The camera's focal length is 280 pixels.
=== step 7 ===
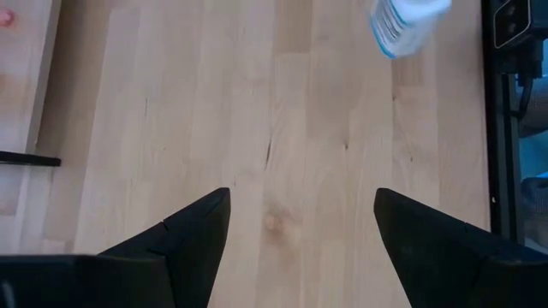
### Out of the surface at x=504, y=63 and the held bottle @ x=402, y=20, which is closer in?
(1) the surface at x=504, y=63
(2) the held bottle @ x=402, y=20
(2) the held bottle @ x=402, y=20

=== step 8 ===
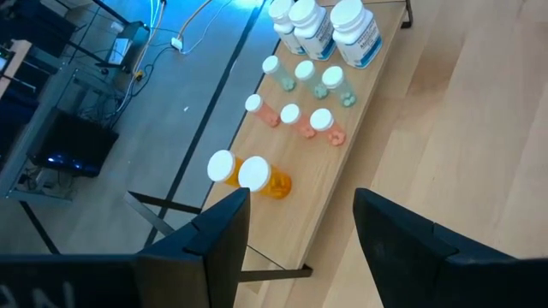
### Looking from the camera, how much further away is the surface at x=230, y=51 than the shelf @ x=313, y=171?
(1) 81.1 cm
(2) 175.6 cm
(2) 175.6 cm

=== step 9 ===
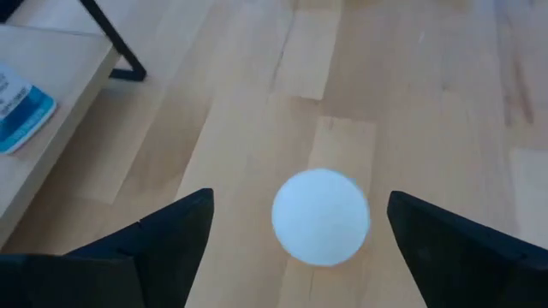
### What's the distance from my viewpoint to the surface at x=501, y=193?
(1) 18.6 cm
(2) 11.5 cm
(1) 18.6 cm

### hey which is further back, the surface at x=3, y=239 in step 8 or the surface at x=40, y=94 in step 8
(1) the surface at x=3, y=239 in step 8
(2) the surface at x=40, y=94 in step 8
(1) the surface at x=3, y=239 in step 8

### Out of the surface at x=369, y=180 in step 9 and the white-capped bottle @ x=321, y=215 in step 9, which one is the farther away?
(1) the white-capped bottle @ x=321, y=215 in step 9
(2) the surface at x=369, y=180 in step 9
(2) the surface at x=369, y=180 in step 9

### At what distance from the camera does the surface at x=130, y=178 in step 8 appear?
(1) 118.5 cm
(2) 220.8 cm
(2) 220.8 cm

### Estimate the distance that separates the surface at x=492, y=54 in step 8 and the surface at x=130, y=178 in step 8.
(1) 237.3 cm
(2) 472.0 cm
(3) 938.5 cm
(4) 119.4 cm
(1) 237.3 cm

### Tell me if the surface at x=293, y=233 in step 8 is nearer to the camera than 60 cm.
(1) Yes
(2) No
(1) Yes

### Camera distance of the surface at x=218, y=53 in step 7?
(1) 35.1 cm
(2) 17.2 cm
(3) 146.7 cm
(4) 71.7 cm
(1) 35.1 cm

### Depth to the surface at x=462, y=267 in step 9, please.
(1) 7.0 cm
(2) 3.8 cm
(1) 7.0 cm

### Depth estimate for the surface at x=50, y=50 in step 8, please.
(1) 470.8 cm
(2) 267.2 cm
(2) 267.2 cm

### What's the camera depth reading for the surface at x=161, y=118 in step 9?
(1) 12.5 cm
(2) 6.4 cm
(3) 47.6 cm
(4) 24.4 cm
(4) 24.4 cm

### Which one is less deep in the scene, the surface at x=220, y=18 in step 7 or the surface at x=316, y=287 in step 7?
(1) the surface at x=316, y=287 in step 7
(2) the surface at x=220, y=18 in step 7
(1) the surface at x=316, y=287 in step 7

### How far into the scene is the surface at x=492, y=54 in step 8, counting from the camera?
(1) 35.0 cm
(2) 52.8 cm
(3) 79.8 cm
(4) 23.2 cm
(1) 35.0 cm

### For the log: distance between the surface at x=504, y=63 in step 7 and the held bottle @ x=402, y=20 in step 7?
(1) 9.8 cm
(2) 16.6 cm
(2) 16.6 cm

